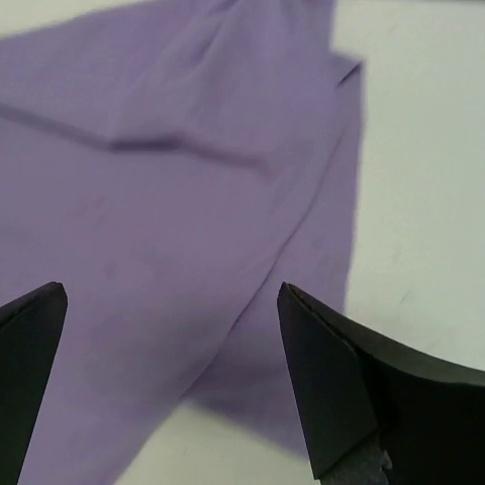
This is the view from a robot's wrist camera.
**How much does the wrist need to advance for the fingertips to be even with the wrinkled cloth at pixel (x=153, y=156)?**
18.2 centimetres

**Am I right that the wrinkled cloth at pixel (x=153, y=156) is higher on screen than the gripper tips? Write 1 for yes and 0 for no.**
1

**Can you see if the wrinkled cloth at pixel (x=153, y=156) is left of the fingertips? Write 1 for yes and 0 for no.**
1

